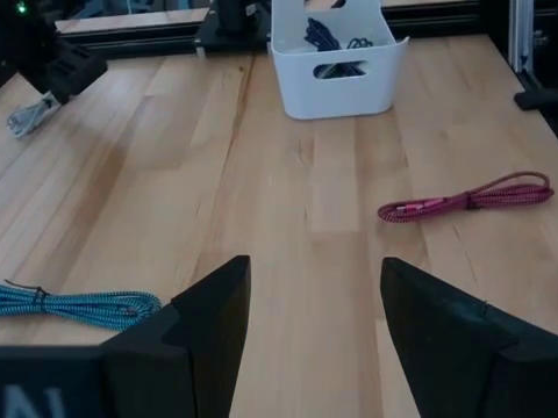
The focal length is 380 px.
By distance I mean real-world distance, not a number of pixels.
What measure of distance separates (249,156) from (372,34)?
25.3 centimetres

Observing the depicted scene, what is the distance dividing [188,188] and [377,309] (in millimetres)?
215

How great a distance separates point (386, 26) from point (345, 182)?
246 mm

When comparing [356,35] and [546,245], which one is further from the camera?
[356,35]

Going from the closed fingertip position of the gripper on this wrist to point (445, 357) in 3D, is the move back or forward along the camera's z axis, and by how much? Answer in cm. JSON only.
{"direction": "back", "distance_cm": 3.8}

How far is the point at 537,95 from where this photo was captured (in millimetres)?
403

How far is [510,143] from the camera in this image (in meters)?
0.369

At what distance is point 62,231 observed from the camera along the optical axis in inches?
14.01

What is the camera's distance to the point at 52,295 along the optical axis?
11.48 inches

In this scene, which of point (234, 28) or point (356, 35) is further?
point (234, 28)

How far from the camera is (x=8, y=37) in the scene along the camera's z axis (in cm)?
37.6

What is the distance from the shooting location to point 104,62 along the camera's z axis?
0.422 m

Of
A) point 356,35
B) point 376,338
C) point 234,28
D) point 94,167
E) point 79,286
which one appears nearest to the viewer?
point 376,338

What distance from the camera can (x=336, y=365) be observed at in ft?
0.797

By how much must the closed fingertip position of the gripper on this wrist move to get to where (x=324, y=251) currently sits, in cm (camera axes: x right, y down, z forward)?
(2.5, 1.4, 19.7)

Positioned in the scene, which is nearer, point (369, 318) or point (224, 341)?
point (224, 341)

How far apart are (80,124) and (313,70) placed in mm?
303

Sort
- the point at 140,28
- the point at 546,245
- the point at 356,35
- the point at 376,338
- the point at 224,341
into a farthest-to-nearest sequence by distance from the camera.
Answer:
the point at 140,28 → the point at 356,35 → the point at 546,245 → the point at 376,338 → the point at 224,341

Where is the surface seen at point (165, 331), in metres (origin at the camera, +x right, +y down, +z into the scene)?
(-0.019, 0.021, 0.063)

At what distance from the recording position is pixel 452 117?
0.406 metres

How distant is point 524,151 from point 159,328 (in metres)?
0.400

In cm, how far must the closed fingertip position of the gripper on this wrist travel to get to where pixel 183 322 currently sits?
5.2

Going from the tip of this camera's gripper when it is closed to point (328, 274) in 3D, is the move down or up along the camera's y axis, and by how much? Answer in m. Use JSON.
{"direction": "down", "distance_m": 0.031}

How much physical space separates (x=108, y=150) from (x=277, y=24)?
27.1 centimetres

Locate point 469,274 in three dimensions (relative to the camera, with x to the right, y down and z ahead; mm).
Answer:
(142, 49, 277)

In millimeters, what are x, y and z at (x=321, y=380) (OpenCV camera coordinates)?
(27, 109, 238)

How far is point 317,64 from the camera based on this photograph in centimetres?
38.5
